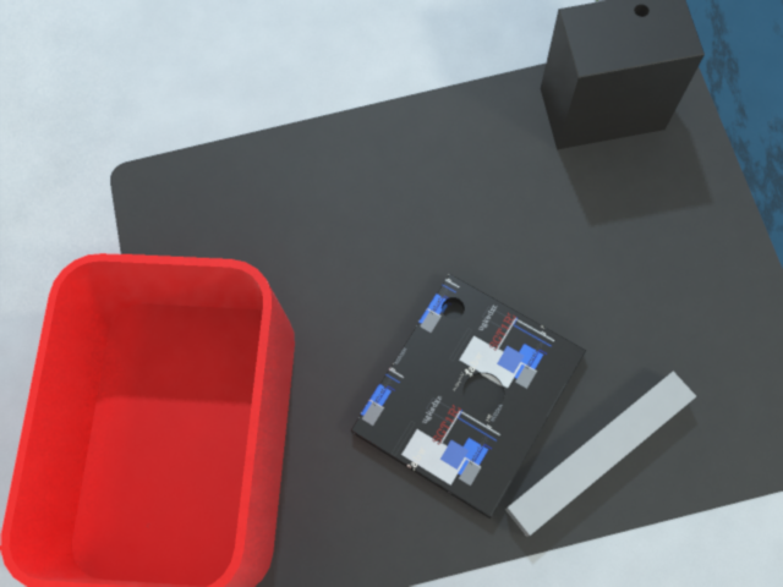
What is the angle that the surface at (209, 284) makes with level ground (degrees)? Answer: 90
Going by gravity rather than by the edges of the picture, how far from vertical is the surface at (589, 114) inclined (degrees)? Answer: 0
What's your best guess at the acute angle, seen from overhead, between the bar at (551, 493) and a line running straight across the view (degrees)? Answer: 38
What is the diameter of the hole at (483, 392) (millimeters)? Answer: 21
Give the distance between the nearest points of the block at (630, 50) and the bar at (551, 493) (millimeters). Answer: 140
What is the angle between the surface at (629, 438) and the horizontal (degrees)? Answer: 0
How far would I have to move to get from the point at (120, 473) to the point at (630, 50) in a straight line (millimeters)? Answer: 333
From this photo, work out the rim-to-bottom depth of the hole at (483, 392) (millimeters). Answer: 4
